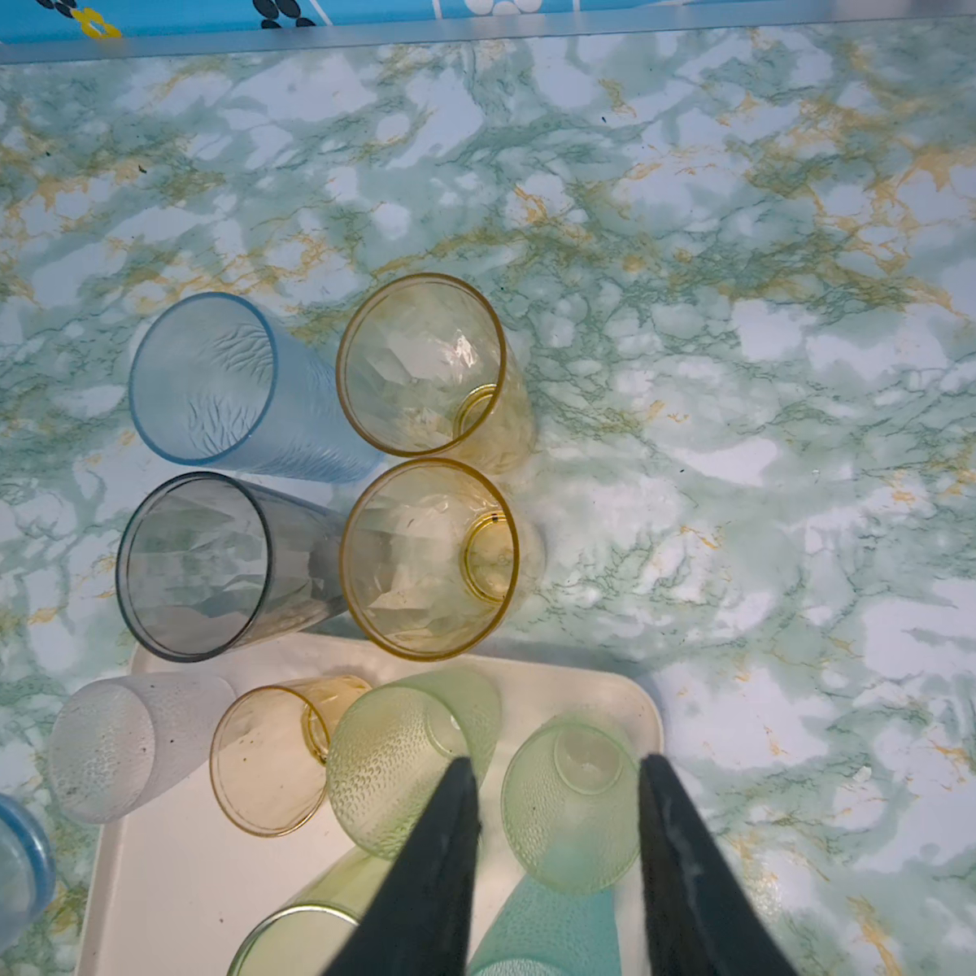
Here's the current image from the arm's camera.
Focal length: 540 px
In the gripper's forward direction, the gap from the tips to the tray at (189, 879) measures 15.9 cm.
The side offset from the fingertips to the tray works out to 25.0 cm to the left.
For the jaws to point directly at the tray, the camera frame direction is down.
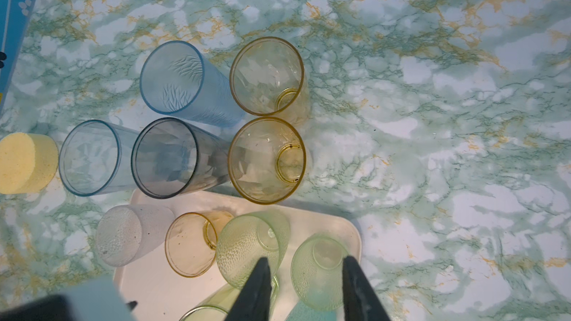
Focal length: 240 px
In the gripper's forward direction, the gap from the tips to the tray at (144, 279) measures 19.0 cm.
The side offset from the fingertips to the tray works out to 25.6 cm to the left.
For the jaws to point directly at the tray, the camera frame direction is down.
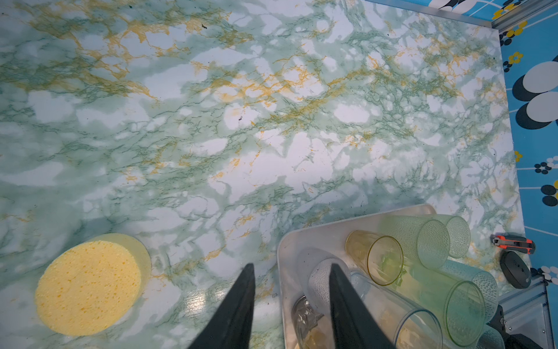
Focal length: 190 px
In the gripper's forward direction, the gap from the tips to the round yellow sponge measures 9.3 cm.
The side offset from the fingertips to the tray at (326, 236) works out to 7.1 cm to the right.
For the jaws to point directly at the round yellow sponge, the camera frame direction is down.
